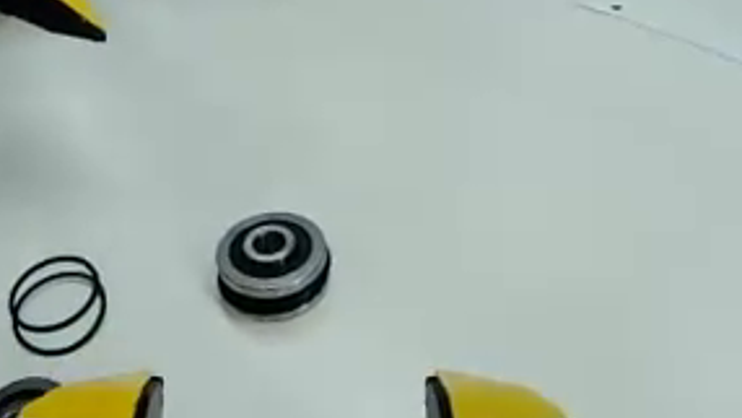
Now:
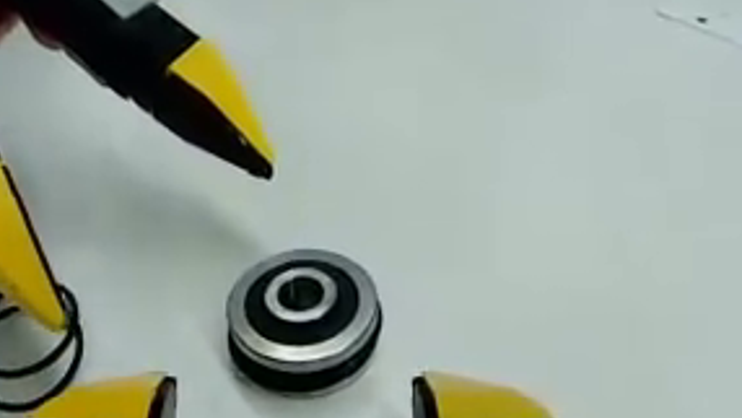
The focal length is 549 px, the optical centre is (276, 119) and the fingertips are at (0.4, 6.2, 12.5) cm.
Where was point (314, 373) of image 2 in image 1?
[281, 298]
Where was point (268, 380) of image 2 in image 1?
[247, 306]
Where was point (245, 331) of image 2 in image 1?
[229, 270]
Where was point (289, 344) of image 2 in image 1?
[262, 277]
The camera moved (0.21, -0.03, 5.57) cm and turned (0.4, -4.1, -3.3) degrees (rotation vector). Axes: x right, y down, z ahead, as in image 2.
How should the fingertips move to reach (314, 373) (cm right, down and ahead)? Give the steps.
Match in image 1: (281, 298)
Lens distortion: too large to triangulate
Estimated depth ≈ 12.8 cm
Right of the camera ≈ 1.0 cm
Down from the camera ≈ 6.4 cm
From the fingertips = (right, down, depth) - fingertips = (1.0, 6.4, 12.8) - (0.4, 6.2, 12.5) = (0.6, 0.2, 0.3) cm
Would the fingertips close on that exact spot? yes
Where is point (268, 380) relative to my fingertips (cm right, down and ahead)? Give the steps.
Match in image 1: (247, 306)
Lens distortion: too large to triangulate
Estimated depth ≈ 13.3 cm
Right of the camera ≈ -0.2 cm
Down from the camera ≈ 6.9 cm
From the fingertips = (right, down, depth) - fingertips = (-0.2, 6.9, 13.3) - (0.4, 6.2, 12.5) = (-0.6, 0.7, 0.8) cm
Would the fingertips close on that exact spot? maybe
